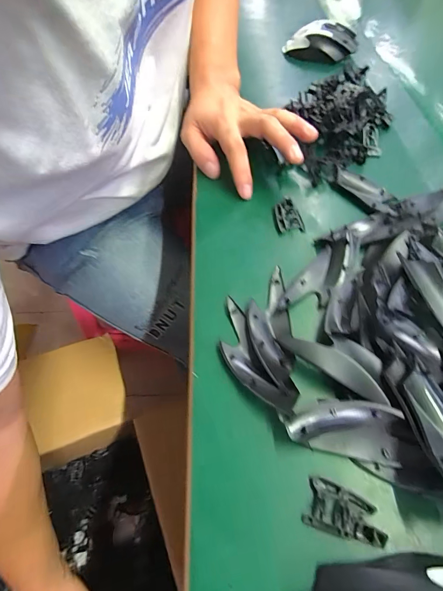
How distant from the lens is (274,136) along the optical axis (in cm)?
31.4

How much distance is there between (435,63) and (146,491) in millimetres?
1426

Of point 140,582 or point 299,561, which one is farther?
point 140,582

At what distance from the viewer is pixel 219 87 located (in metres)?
0.368

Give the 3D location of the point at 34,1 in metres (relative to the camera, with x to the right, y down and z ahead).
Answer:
(-0.105, -0.165, 0.176)

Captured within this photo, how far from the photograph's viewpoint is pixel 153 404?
78.9 centimetres

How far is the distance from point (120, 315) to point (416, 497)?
0.398 m

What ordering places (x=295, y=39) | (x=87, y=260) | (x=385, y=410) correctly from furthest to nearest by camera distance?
1. (x=295, y=39)
2. (x=87, y=260)
3. (x=385, y=410)

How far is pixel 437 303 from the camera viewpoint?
223 millimetres

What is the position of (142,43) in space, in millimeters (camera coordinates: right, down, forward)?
(-75, -238, 297)

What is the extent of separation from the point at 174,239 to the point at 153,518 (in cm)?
49.2

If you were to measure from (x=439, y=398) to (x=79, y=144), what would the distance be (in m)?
0.324

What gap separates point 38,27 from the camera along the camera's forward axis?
0.185 m

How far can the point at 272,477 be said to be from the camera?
0.201 m

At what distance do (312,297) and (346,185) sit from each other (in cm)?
14.1

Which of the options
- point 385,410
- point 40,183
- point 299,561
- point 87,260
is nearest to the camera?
point 299,561

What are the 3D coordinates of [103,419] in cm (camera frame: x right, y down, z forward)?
(-19.6, 20.6, 52.0)

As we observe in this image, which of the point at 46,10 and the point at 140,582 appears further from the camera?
the point at 140,582

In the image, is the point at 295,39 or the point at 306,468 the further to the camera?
the point at 295,39

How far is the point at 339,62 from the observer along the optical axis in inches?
19.26

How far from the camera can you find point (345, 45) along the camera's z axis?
48.9 centimetres

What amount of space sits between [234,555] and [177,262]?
0.363 meters

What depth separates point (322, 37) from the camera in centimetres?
48.2
